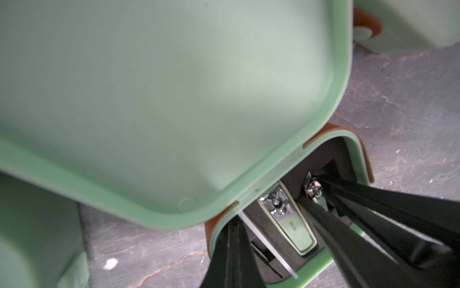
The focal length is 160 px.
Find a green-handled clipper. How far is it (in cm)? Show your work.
Position in the image: (280, 207)
Opposite edges: (277, 228), (300, 211)
Span in pixels = sqrt((300 - 277)^2 + (228 - 211)^2) = 29 px
Real span: about 1.9 cm
Depth = focal length * real span / span in pixels = 160 * 1.9 / 29 = 10.5 cm
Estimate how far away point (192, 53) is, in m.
0.063
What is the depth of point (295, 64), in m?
0.073
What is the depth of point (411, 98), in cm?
12.1
